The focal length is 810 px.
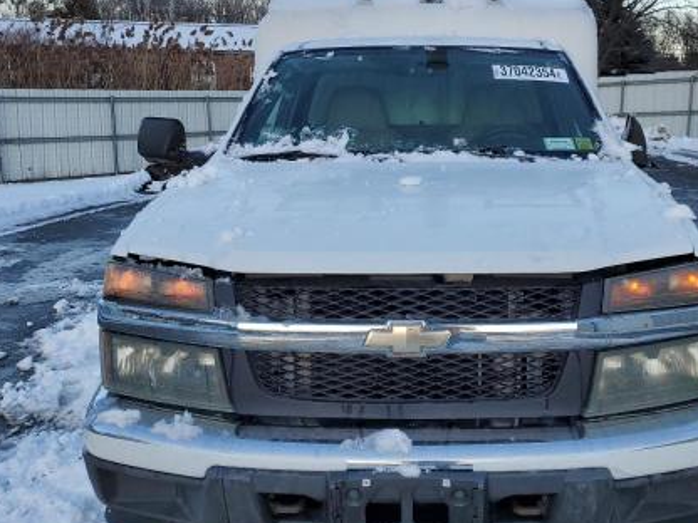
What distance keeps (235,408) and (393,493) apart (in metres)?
0.54

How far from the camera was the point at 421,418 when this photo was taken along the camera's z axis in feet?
7.51

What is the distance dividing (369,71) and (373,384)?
213cm

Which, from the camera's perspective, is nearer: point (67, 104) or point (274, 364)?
point (274, 364)

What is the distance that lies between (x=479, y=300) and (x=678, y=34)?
5246cm

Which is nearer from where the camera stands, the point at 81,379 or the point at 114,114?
the point at 81,379

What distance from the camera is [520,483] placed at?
2.12m

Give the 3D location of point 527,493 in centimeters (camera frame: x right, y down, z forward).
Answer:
(48, 62, 212)

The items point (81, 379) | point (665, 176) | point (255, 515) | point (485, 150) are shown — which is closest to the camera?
point (255, 515)

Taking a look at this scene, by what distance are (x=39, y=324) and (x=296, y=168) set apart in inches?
145

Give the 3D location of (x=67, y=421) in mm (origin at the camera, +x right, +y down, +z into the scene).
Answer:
(-1416, 814, 4233)

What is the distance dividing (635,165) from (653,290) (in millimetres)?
1508

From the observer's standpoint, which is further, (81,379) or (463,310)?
(81,379)

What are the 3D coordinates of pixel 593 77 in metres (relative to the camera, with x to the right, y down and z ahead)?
(1.75, -1.32, 5.72)

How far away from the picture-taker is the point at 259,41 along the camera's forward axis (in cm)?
594

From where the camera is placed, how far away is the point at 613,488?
214cm

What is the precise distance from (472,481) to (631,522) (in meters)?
0.50

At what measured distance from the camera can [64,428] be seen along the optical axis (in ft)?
13.6

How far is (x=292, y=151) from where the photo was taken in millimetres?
3513

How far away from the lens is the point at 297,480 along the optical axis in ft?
7.16

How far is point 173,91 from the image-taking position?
59.8 ft

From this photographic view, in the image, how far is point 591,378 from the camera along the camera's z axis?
88.2 inches

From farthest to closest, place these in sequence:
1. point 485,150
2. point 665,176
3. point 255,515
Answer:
point 665,176 → point 485,150 → point 255,515
